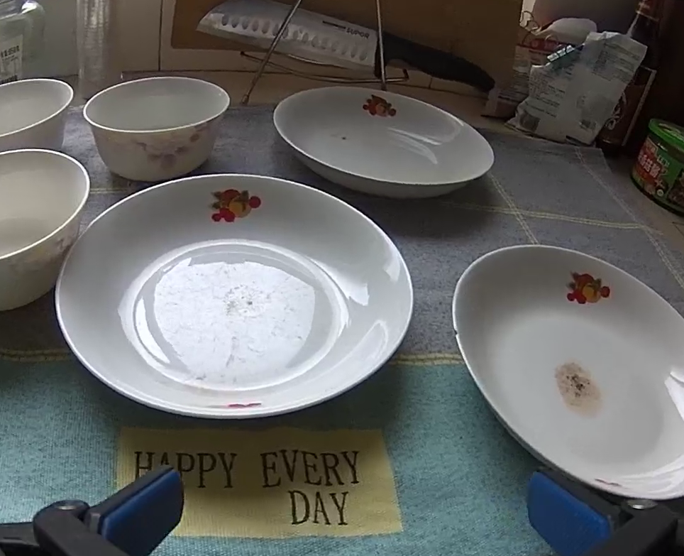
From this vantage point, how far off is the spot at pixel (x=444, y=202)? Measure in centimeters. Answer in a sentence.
The spot at pixel (x=444, y=202) is at a depth of 40.9 centimeters.
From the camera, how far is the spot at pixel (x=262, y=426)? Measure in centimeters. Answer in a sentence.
From where the picture was taken, the spot at pixel (x=262, y=426) is about 23.0 centimeters away.
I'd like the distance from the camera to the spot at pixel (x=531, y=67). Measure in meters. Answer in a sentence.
The spot at pixel (x=531, y=67) sits 0.540 meters from the camera.
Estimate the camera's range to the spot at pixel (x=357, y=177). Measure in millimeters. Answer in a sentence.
Looking through the camera, the spot at pixel (x=357, y=177) is about 359 millimeters away.
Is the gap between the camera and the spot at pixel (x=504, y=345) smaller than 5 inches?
no
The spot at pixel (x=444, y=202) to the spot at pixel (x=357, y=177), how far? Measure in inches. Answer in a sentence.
The segment joining the spot at pixel (x=444, y=202) and the spot at pixel (x=357, y=177) has a length of 3.4 inches.
